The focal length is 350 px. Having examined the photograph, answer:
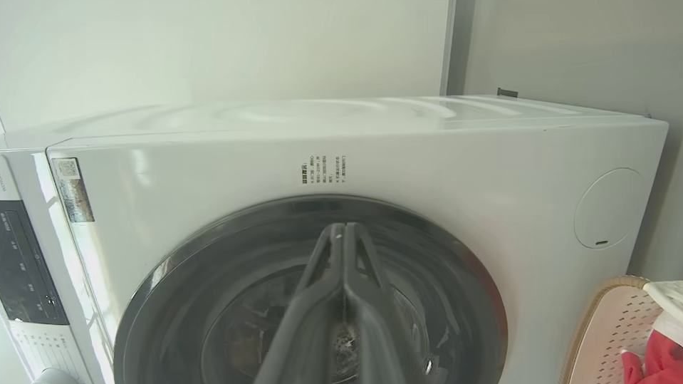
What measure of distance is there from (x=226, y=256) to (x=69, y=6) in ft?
2.62

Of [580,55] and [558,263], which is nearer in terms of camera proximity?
[558,263]

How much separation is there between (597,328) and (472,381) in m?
0.17

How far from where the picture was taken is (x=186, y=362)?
42.7 cm

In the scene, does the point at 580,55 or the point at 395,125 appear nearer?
the point at 395,125

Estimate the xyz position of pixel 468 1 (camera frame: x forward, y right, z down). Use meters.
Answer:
(0.972, 0.340, -0.508)

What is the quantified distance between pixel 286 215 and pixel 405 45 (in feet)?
2.42

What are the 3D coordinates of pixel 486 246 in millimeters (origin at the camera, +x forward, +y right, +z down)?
(430, 182, 69)

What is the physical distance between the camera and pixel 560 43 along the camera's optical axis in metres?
0.65

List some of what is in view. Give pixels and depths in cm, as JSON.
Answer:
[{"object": "basket", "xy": [597, 375], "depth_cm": 42.9}]

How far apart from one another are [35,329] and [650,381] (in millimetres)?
750

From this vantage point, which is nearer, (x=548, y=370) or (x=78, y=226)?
(x=78, y=226)

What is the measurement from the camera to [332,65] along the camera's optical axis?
0.94 meters

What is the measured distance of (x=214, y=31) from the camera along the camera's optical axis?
880 millimetres

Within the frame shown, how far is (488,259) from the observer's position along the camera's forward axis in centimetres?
43.5

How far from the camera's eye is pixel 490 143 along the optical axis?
0.40 meters

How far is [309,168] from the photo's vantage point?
1.252 ft

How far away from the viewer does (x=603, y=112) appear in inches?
19.98
